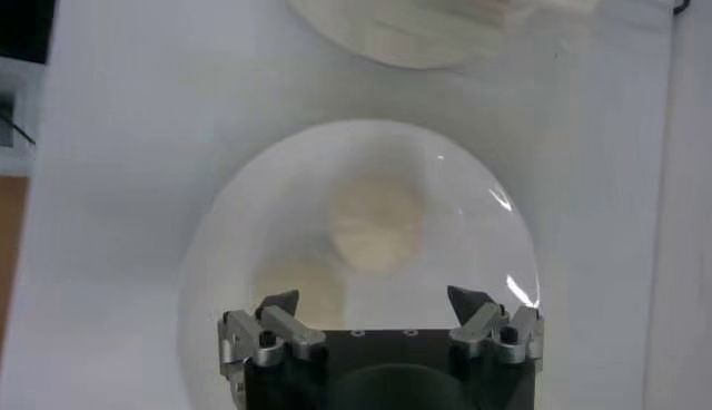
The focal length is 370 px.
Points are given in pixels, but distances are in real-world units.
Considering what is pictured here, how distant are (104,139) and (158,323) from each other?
0.15 meters

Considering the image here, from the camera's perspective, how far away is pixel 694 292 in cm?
36.6

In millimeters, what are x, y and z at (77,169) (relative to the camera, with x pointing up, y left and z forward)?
(32, 213, 274)

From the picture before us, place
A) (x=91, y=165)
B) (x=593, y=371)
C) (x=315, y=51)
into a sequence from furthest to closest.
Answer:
(x=593, y=371) → (x=315, y=51) → (x=91, y=165)

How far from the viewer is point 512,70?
14.20 inches

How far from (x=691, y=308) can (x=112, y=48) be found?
57.8cm

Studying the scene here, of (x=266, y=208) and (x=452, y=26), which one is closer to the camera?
(x=266, y=208)

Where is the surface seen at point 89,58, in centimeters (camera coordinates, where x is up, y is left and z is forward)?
(11.7, 20.7, 27.8)

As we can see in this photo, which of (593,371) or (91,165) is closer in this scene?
(91,165)

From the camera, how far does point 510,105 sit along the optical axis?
0.36 m

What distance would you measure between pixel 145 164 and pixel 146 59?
0.08m

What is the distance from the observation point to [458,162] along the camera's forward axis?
330mm

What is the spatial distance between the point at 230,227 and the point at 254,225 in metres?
0.02

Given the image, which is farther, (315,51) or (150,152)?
(315,51)

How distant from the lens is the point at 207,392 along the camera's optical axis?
288 millimetres

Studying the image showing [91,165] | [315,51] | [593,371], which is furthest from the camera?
[593,371]

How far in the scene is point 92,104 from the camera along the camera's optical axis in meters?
0.28

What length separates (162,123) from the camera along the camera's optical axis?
28.8cm

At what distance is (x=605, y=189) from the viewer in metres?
0.38

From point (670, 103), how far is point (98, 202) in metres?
0.57

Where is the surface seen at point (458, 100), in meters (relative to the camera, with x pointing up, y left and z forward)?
(0.105, -0.095, 0.347)

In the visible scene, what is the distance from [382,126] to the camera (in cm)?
30.9

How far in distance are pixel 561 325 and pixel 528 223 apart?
110mm
